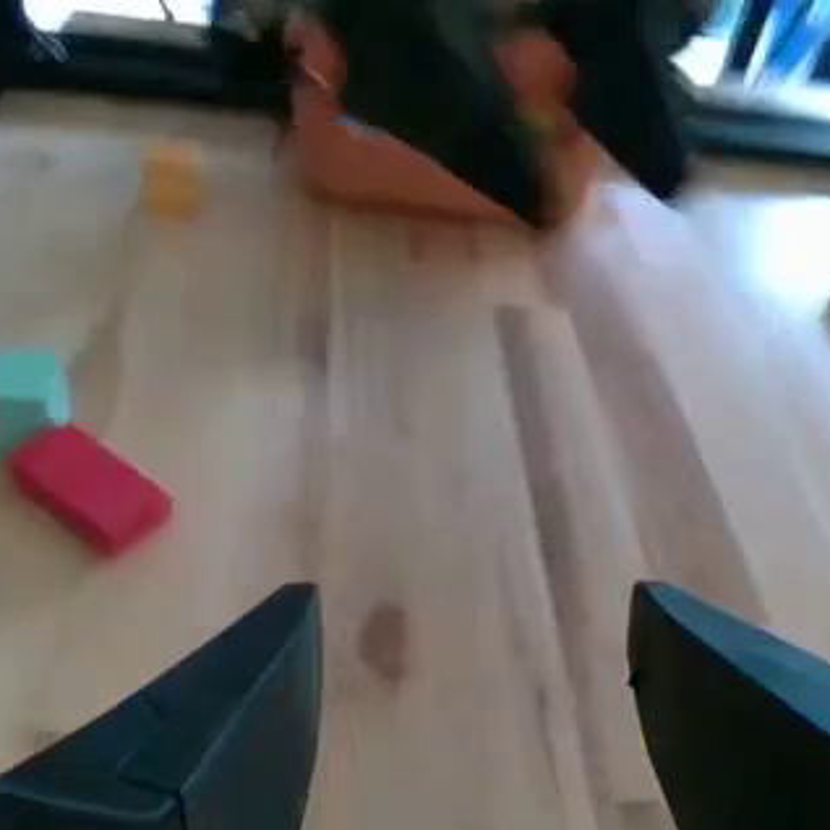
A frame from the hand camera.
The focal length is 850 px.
How far is the teal cube at (19, 379) to the red block at (103, 497)? Tell me briefly.
Answer:
About 0.062 meters apart.
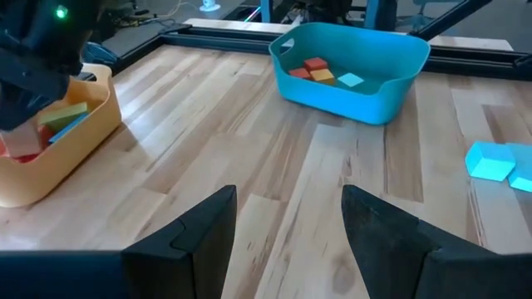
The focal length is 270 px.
How far is the teal block at (490, 160) to the teal tray at (385, 56)? Tell me briefly.
Answer:
About 0.222 meters apart.
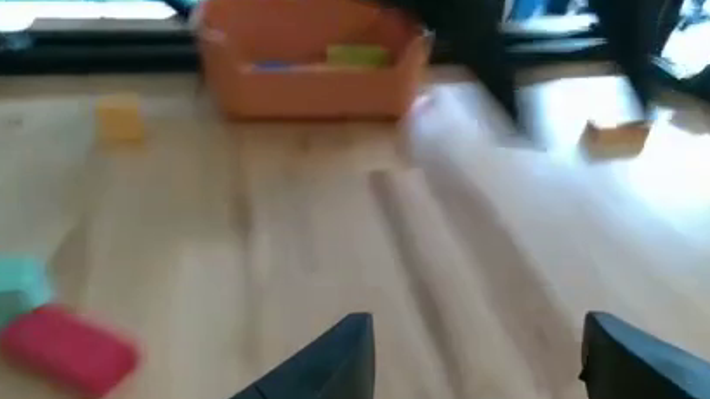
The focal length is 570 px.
How far is the red block at (58, 344) to the teal cube at (7, 283)? Tell me briefly.
Answer:
About 0.042 meters apart.
